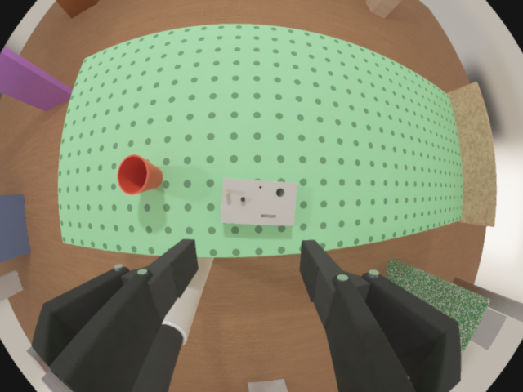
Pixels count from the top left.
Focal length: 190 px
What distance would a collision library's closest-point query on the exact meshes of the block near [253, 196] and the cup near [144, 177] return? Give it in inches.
4.7

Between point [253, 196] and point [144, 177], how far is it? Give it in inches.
8.8

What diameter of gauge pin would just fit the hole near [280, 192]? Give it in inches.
0.6

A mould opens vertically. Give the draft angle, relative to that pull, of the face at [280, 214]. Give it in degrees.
89

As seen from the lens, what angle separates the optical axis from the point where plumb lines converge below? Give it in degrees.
7

